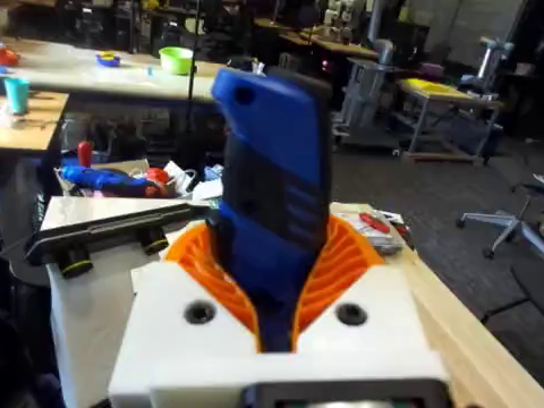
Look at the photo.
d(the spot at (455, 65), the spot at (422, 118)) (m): 1.3
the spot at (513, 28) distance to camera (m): 4.2
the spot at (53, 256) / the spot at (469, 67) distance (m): 4.9
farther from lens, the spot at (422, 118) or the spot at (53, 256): spot at (422, 118)
